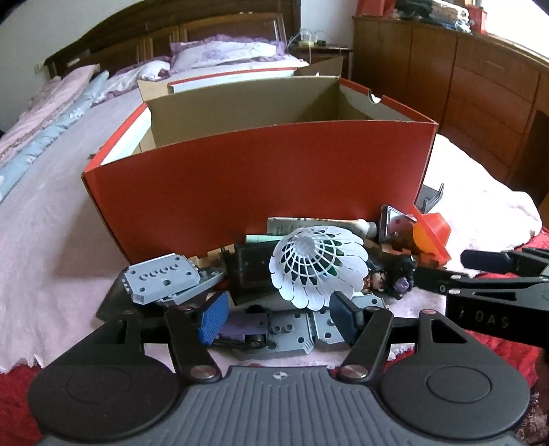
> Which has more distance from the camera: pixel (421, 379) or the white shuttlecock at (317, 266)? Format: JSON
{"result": "white shuttlecock at (317, 266)"}
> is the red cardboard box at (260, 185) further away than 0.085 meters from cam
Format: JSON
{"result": true}
